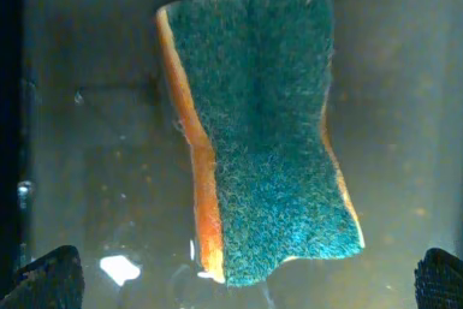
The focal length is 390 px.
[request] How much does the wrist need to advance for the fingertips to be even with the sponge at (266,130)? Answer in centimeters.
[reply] around 3.8 cm
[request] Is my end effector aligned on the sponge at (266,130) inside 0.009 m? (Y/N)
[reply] N
